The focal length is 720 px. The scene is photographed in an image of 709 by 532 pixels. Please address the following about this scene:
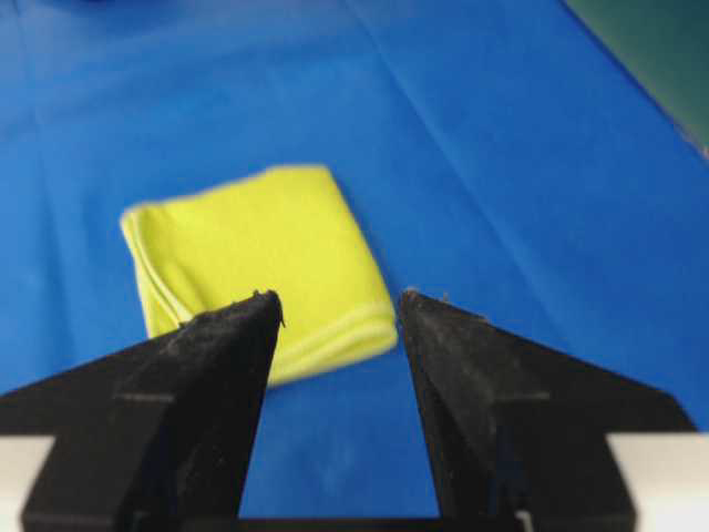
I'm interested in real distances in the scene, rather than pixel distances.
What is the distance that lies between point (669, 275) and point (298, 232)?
23.0 centimetres

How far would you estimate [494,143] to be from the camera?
1.727 feet

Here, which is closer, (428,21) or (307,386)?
(307,386)

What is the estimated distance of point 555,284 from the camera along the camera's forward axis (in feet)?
1.45

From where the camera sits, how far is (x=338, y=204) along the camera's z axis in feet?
1.56

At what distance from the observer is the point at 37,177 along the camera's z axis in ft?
1.75

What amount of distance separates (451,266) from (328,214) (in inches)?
3.40

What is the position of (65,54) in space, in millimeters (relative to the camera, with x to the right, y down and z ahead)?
(-250, -195, 633)

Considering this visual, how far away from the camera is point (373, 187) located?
0.50 metres

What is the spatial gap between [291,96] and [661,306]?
319 mm

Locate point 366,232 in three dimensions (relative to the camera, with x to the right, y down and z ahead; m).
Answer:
(0.011, -0.029, 0.477)

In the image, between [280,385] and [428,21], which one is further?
[428,21]

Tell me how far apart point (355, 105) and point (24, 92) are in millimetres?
280

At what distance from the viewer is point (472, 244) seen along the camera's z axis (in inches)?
18.30

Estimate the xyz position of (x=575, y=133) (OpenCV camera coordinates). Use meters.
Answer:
(0.166, -0.105, 0.529)

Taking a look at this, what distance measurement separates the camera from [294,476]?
0.37 meters

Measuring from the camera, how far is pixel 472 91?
567 mm

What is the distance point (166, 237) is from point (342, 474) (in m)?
0.19

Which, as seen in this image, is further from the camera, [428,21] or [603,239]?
[428,21]

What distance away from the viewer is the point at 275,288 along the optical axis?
0.43 metres

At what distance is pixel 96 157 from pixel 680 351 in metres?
0.42
